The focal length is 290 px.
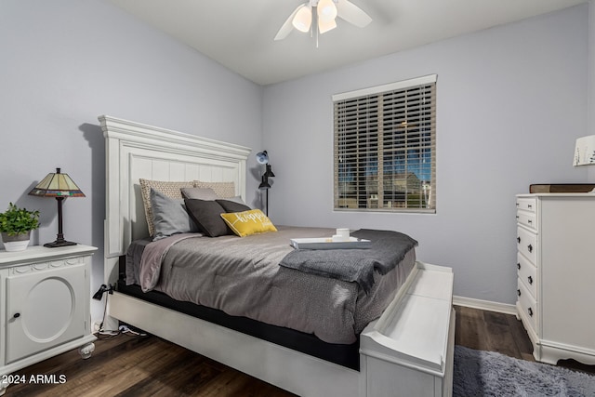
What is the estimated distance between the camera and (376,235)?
7.23 feet

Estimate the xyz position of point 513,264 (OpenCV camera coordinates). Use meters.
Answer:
(2.00, 0.61, 2.63)

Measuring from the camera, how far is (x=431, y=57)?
3.00 m

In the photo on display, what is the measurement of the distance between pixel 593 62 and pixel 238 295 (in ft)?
10.6

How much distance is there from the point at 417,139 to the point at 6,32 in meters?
3.46

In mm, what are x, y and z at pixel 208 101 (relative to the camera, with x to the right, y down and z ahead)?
(-1047, -1140, 3363)

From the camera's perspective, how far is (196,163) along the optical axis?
2.99 meters

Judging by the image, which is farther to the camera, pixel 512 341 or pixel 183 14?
pixel 183 14

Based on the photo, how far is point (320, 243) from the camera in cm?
164

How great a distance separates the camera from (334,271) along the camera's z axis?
50.3 inches

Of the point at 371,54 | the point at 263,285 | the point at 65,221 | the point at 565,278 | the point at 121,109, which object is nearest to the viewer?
the point at 263,285

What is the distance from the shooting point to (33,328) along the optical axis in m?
1.62

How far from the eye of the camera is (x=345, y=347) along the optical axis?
1234mm

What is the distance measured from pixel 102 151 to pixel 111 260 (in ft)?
2.96

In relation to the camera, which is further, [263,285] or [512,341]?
[512,341]

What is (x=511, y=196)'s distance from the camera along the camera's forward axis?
8.64ft

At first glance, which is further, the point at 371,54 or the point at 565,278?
the point at 371,54

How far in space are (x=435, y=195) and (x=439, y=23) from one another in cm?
164

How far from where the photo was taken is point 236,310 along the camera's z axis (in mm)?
1555

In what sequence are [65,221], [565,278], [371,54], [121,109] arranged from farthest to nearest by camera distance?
[371,54] → [121,109] → [65,221] → [565,278]

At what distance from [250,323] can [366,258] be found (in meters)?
0.72

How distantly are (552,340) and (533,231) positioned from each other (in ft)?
2.28

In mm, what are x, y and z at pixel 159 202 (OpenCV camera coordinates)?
(-1114, 30, 2301)
